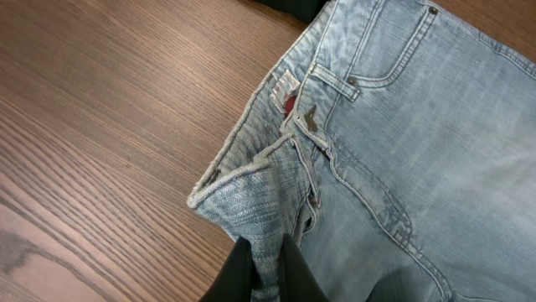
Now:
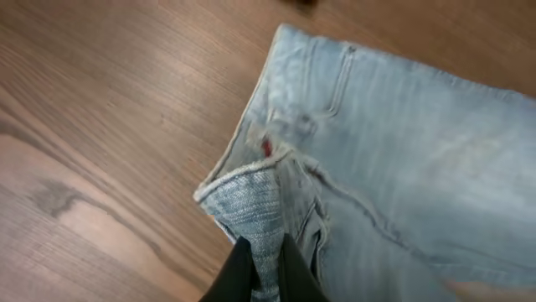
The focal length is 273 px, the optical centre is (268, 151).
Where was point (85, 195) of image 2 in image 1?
[41, 249]
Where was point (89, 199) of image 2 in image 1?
[46, 253]
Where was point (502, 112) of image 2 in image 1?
out of view
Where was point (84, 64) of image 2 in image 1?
[40, 98]
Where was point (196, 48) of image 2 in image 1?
[168, 78]
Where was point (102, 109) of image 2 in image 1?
[61, 150]
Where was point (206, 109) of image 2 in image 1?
[179, 151]
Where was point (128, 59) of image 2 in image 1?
[90, 93]
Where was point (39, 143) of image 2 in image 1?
out of view
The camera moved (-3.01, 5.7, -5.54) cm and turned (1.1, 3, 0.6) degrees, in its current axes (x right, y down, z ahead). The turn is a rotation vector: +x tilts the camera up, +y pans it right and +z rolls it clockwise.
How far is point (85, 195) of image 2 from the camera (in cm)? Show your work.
Same point in image 1: (41, 249)
Lens distortion: small
Without the rotation = (41, 249) rotated by (-1.1, -3, -0.6) degrees = (15, 262)
Parallax in x = 15 - 85 = -70 px
Pixels from centre = 15 - 268 = -253 px
Depth = (focal length * move right - pixels from centre * move ahead) / parallax = (273 * (-3.01) - (-253) * (-5.54)) / (-70) = (-821.73 - 1401.62) / (-70) = -2223.35 / (-70) = 31.8 cm
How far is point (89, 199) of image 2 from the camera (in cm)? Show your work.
Same point in image 1: (46, 253)
Lens distortion: small
Without the rotation = (46, 253) rotated by (-1.1, -3, -0.6) degrees = (20, 266)
Parallax in x = 20 - 89 = -69 px
Pixels from centre = 20 - 268 = -248 px
Depth = (focal length * move right - pixels from centre * move ahead) / parallax = (273 * (-3.01) - (-248) * (-5.54)) / (-69) = (-821.73 - 1373.92) / (-69) = -2195.65 / (-69) = 31.8 cm
